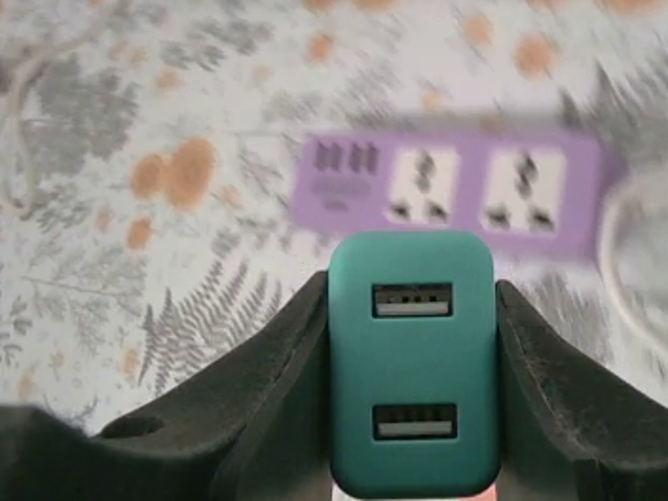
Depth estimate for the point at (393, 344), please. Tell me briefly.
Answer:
Looks like 10.6 centimeters.
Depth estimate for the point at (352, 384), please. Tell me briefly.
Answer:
Looks like 9.2 centimeters.
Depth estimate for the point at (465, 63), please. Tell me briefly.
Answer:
Looks like 35.8 centimeters.
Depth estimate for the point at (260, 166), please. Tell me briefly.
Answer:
Looks like 44.0 centimeters.
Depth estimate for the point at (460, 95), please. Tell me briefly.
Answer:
Looks like 35.7 centimeters.
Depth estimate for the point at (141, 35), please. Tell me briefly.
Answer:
Looks like 54.9 centimeters.
